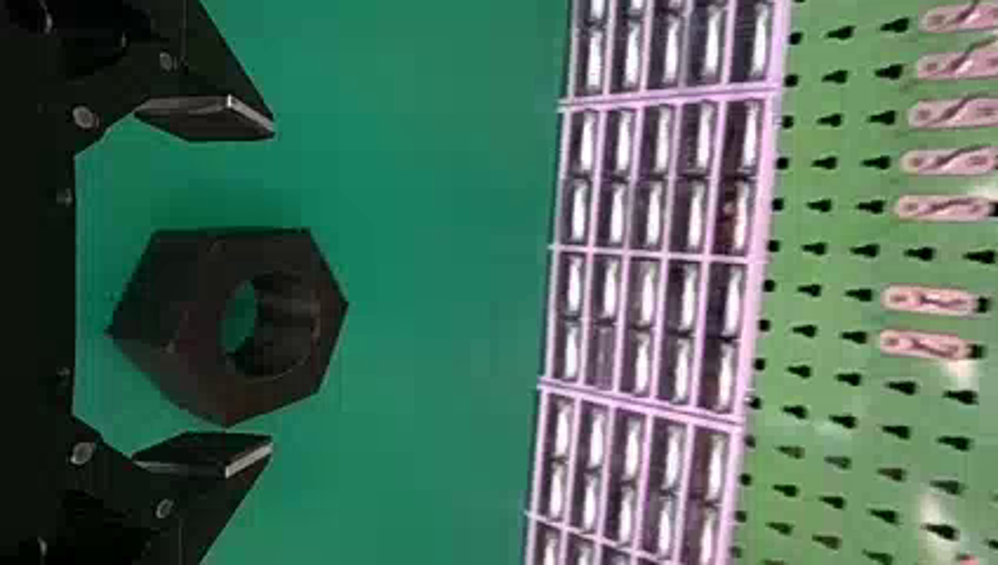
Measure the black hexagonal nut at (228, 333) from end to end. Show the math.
Physical size ≈ 8.3 cm
Endpoints: (228, 231), (228, 422)
Size in the image = 422 - 231 = 191 px
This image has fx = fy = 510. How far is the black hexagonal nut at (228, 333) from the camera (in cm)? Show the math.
Distance = focal length · physical size / size in the image = 510 · 8.3 / 191 = 22.2 cm
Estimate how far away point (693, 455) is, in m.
0.529
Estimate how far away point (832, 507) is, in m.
0.597
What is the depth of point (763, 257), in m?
0.625
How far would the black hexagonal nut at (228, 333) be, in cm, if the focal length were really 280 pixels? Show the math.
Distance = focal length · physical size / size in the image = 280 · 8.3 / 191 = 12.2 cm
